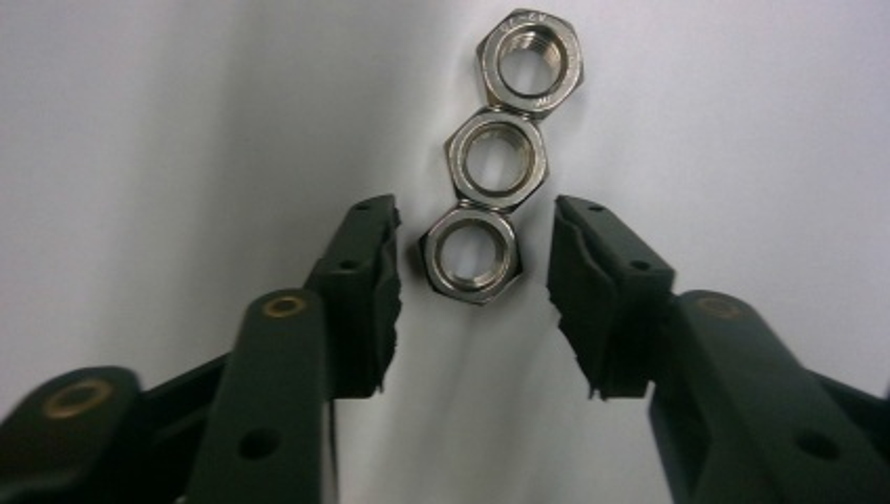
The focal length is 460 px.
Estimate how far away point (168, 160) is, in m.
0.105
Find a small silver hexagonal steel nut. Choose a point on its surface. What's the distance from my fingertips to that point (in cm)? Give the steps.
Where the fingertips would meet: pixel (486, 278), depth ~ 11.2 cm
Small silver hexagonal steel nut: pixel (532, 30), depth ~ 9.7 cm
Ahead = object depth - fingertip depth = 9.7 - 11.2 = -1.5 cm
Right of the fingertips ~ 0.8 cm
Down from the fingertips ~ -5.4 cm
Distance = sqrt(ahead**2 + right**2 + down**2) = sqrt((-1.5)**2 + 0.8**2 + (-5.4)**2) = 5.7 cm
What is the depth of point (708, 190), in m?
0.106
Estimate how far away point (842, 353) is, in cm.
10.9
